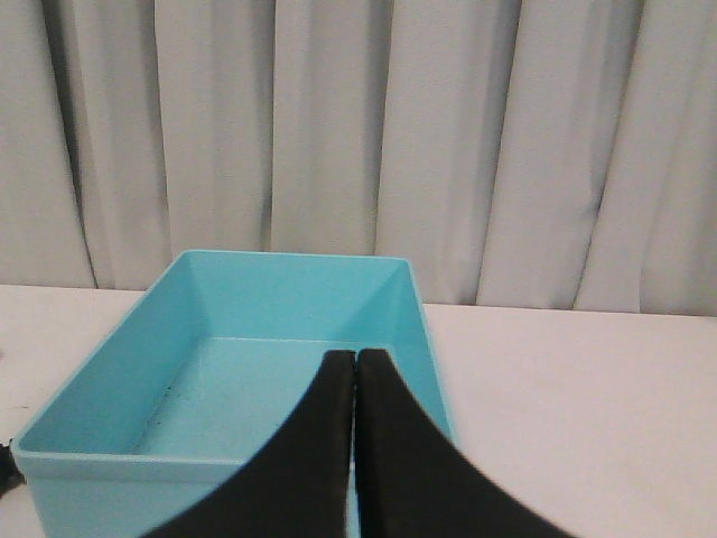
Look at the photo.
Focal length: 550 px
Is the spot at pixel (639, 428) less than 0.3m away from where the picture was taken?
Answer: No
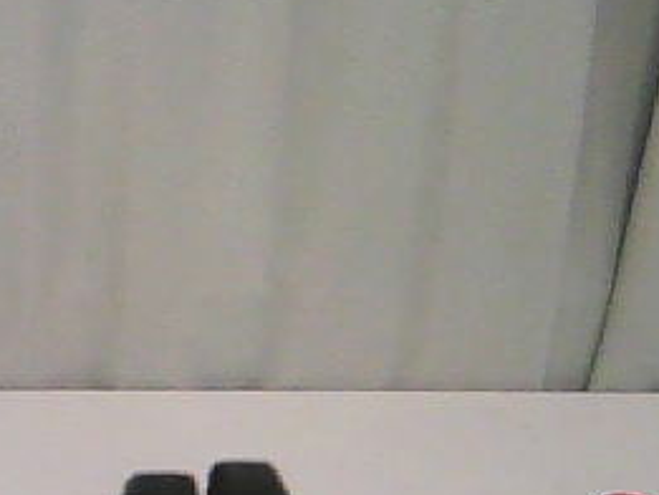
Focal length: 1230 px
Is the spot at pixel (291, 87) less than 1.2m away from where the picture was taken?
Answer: Yes
